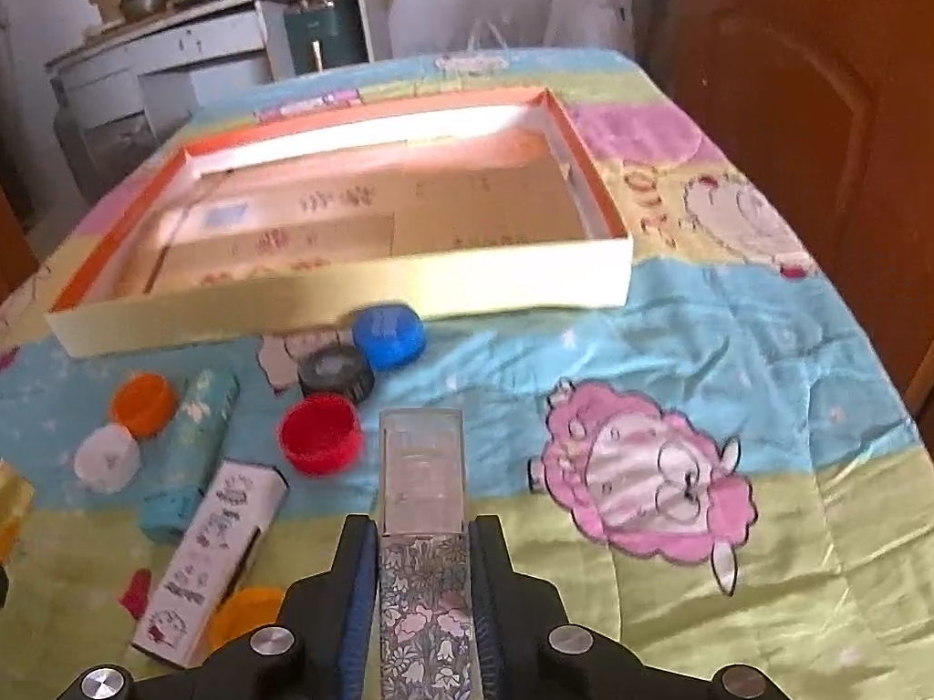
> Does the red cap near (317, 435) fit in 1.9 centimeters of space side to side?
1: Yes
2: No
2: No
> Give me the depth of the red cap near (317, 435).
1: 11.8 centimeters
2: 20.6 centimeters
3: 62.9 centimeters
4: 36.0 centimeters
2: 20.6 centimeters
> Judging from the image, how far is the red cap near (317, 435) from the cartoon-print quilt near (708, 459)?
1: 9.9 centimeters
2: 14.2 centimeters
2: 14.2 centimeters
